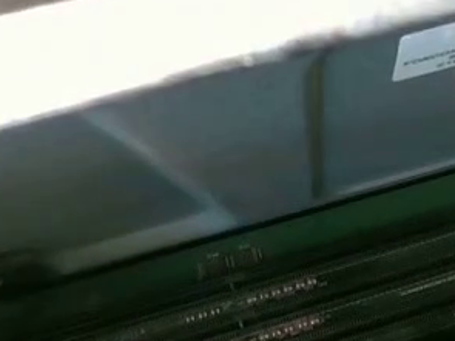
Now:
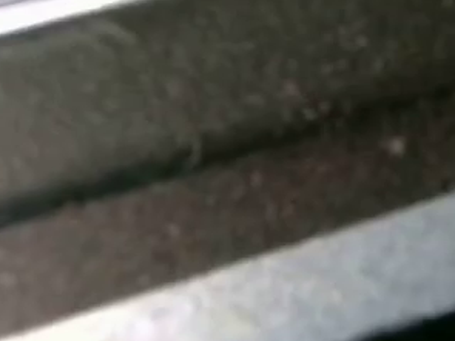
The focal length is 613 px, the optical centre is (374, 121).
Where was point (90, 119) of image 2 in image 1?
out of view
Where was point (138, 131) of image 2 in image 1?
out of view
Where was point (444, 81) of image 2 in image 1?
out of view
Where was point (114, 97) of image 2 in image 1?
out of view
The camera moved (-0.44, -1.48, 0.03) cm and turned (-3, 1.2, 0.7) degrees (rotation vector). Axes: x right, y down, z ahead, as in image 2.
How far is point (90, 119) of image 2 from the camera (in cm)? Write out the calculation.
Same point in image 1: out of view, so can't triangulate
Estimated depth ~ 2.7 cm
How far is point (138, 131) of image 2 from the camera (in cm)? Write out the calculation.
Same point in image 1: out of view, so can't triangulate
Estimated depth ~ 2.8 cm
